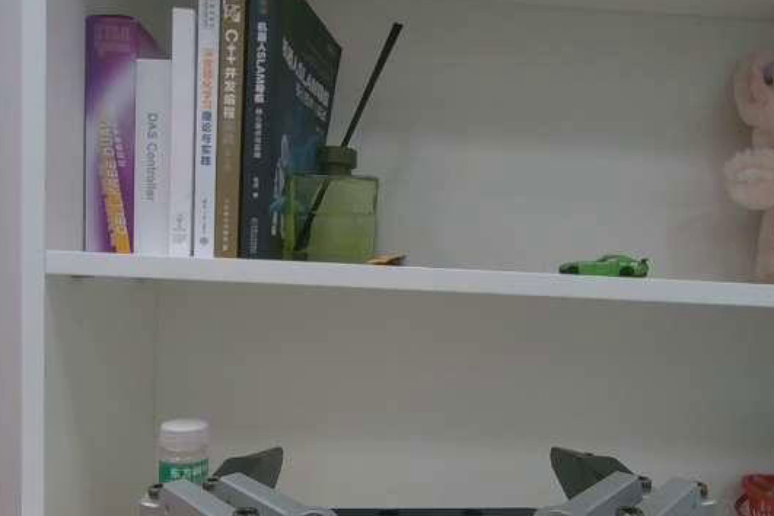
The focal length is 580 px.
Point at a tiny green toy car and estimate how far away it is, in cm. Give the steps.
Location: (614, 264)
Edge pixels: (562, 263), (647, 267)
Span in pixels = sqrt((647 - 562)^2 + (267 - 263)^2) = 85 px
Real span: about 7.8 cm
Distance from the camera = focal length * real span / span in pixels = 580 * 7.8 / 85 = 53.2 cm
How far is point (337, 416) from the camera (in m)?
0.700
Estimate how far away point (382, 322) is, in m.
0.694
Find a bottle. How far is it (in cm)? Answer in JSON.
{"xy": [338, 235], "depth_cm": 55.9}
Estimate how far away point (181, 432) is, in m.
0.479
